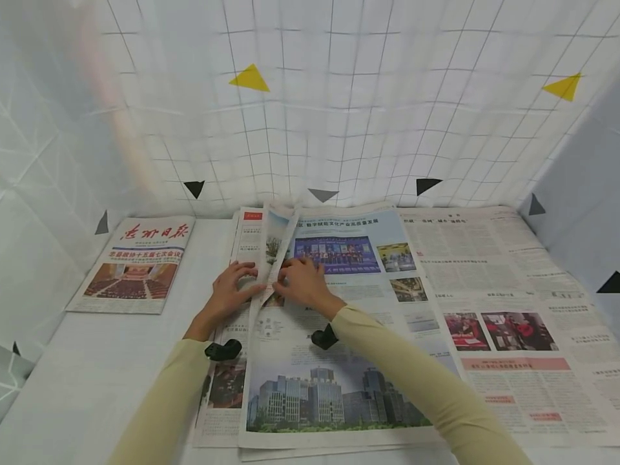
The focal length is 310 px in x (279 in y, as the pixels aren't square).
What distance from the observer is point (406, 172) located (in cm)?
75.0

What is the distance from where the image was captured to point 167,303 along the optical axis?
0.589 metres

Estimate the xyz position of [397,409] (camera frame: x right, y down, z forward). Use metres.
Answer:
(0.133, 0.296, 0.465)

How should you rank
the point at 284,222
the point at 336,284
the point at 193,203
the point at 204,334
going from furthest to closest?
the point at 193,203 > the point at 284,222 > the point at 336,284 > the point at 204,334

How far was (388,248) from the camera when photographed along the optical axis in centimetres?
69.4

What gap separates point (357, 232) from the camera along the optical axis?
2.437ft

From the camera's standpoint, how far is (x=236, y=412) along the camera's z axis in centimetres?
45.8

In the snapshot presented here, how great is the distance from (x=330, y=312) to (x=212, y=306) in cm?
20.0

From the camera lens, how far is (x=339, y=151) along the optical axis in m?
0.669

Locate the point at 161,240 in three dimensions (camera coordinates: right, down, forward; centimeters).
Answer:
(-34.3, 2.0, 69.9)

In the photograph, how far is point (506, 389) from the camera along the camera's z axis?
49.9 centimetres

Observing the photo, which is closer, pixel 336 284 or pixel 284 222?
pixel 336 284

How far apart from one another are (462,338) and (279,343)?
33.0cm

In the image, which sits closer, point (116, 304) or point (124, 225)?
point (116, 304)

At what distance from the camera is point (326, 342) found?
49.2cm

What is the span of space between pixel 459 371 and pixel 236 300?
1.290 feet

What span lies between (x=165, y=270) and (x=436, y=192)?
0.677m

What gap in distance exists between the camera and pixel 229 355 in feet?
1.595

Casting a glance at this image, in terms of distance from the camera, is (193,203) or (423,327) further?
(193,203)

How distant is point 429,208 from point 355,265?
307 mm

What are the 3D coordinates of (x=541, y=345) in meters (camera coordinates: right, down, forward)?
(0.414, 0.223, 0.556)

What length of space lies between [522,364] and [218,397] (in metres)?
0.510

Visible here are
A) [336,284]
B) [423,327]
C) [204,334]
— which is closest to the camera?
[204,334]
